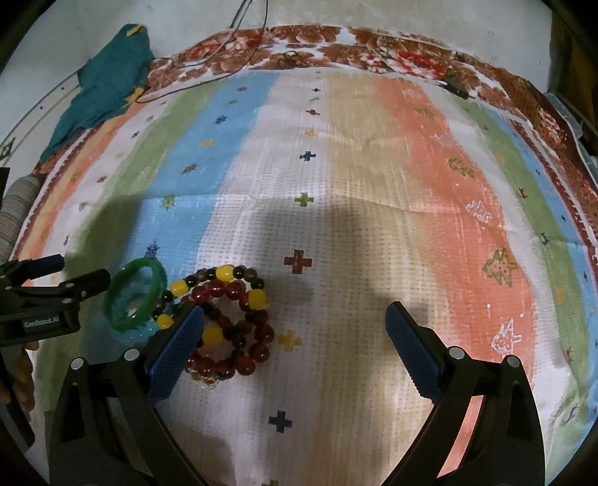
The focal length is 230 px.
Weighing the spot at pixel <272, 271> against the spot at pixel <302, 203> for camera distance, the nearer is the spot at pixel <272, 271>.
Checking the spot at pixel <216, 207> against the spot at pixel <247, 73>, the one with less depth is the spot at pixel <216, 207>.
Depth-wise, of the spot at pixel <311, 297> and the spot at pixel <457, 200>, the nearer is the spot at pixel <311, 297>.
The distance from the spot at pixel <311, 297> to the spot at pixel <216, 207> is 12.2 centimeters.
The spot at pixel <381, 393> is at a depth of 12.0 centimeters.
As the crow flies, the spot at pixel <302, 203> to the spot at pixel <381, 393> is 16.2 centimeters.
